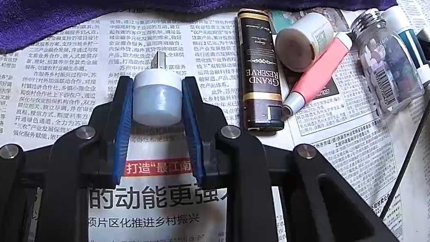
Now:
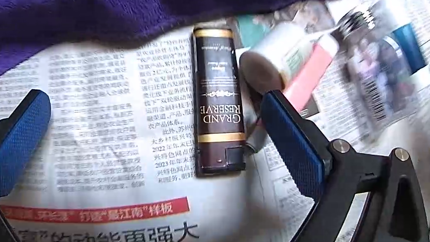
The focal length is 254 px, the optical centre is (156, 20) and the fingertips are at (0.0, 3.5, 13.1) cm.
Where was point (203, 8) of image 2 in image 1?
out of view
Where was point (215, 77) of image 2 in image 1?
[258, 48]
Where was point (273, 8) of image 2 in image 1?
[299, 8]
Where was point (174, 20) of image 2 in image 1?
[224, 2]
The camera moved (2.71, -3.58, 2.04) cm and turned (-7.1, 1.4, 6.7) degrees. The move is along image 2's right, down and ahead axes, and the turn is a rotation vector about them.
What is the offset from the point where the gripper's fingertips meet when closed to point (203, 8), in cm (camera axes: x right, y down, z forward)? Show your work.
Same point in image 1: out of view, so can't triangulate
Estimated depth ≈ 13.7 cm
Right of the camera = (x - centre x) × depth / focal length = (203 - 156) × 13.7 / 254 = 2.5 cm
Down from the camera = (y - centre y) × depth / focal length = (8 - 20) × 13.7 / 254 = -0.6 cm
Offset = (right, down, depth) - fingertips = (2.5, -0.6, 13.7) - (0.0, 3.5, 13.1) = (2.5, -4.1, 0.6) cm
Would the fingertips close on that exact spot? no
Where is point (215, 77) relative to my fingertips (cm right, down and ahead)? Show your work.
Same point in image 1: (258, 48)
Lens distortion: small
With the camera's turn undone = (258, 48) rotated by (7.1, -1.4, -6.7) degrees = (251, 5)
Shift in y = 5 - 77 = -72 px
Pixels from centre = 5 - 20 = -15 px
Depth = (focal length × move down - pixels from centre × move ahead) / shift = (254 × (-3.58) - (-15) × 2.04) / (-72) = (-909.32 - (-30.6)) / (-72) = -878.72 / (-72) = 12.2 cm
Right of the camera ≈ 3.0 cm
Down from the camera ≈ 2.8 cm
Offset = (right, down, depth) - fingertips = (3.0, 2.8, 12.2) - (0.0, 3.5, 13.1) = (3.0, -0.7, -0.9) cm
Would the fingertips close on that exact spot? maybe
